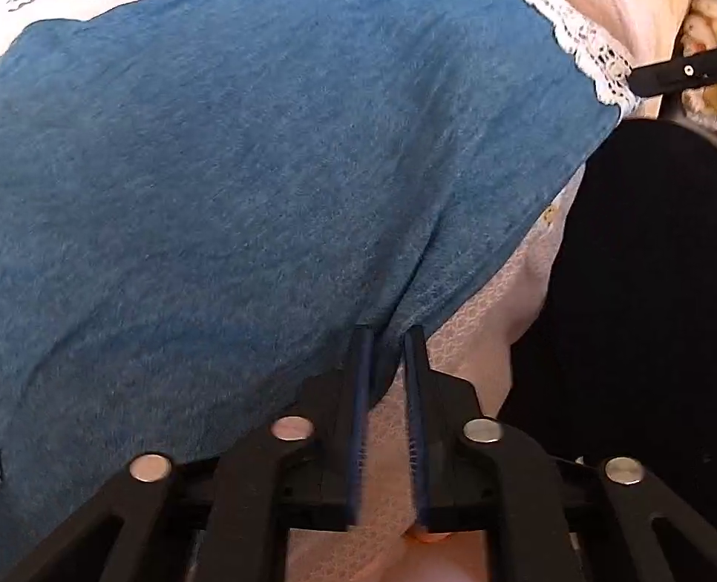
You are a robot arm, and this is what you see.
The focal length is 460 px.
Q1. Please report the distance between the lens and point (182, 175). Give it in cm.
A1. Approx. 12.5 cm

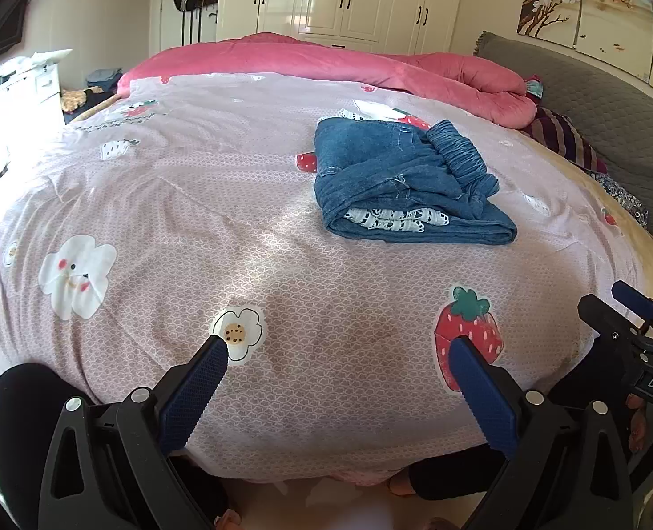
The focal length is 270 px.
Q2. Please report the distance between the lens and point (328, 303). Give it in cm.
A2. Approx. 16.2 cm

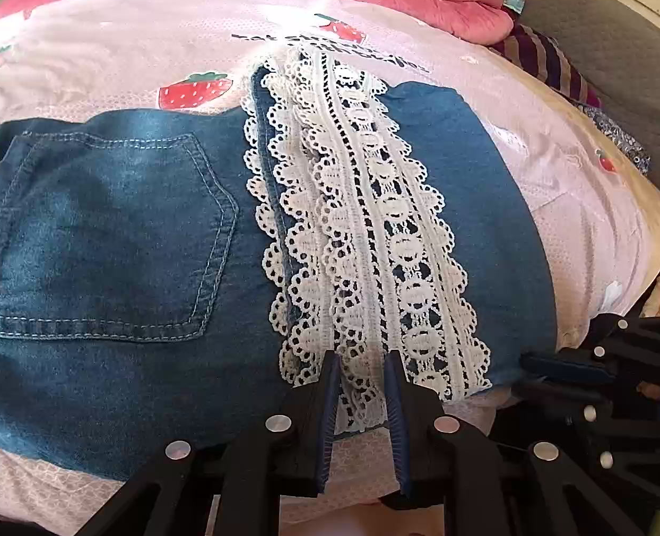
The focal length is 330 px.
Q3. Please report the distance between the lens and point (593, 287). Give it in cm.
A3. Approx. 20.9 cm

